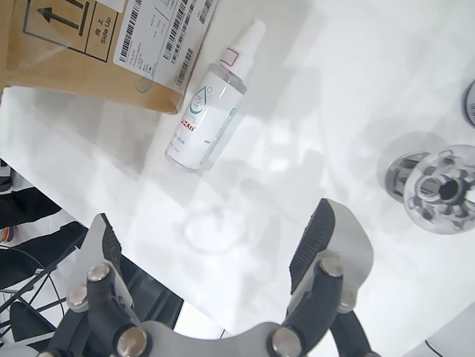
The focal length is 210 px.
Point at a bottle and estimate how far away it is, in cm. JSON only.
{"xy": [211, 109], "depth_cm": 18.9}
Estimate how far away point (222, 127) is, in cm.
20.4
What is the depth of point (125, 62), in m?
0.15
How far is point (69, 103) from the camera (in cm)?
29.0
